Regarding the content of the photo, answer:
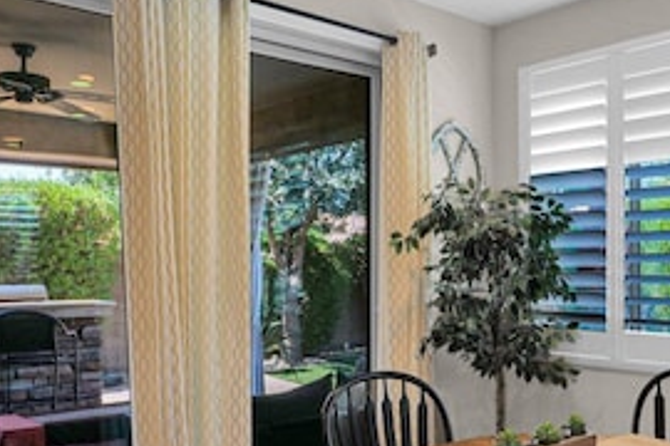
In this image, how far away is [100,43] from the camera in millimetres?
3169

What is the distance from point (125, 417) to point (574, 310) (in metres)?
2.14

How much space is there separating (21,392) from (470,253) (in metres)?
1.81

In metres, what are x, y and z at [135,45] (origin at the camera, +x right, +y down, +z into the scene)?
(-0.68, -0.61, 2.95)

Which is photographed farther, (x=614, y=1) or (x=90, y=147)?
(x=614, y=1)

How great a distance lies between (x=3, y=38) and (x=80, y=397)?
1318mm

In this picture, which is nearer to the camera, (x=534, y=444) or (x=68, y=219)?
(x=534, y=444)

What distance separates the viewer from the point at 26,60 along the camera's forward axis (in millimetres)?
3050

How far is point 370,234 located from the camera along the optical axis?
3.88m

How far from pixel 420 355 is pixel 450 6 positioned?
179cm

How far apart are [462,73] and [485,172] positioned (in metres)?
0.55

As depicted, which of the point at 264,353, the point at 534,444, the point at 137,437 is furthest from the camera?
the point at 264,353

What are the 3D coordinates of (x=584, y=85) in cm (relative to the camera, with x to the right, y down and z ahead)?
(125, -69, 379)

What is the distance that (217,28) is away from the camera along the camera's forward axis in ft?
10.3

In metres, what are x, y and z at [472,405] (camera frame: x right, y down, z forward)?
(0.74, 0.98, 4.06)

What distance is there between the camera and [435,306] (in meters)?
3.63

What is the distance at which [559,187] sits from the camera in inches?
153

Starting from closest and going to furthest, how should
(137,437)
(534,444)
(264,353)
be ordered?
(534,444), (137,437), (264,353)

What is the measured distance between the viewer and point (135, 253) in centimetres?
293

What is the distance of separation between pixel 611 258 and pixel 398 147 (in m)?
1.17

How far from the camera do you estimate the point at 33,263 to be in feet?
9.88

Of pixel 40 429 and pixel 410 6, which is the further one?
pixel 410 6

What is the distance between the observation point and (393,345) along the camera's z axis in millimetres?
3693
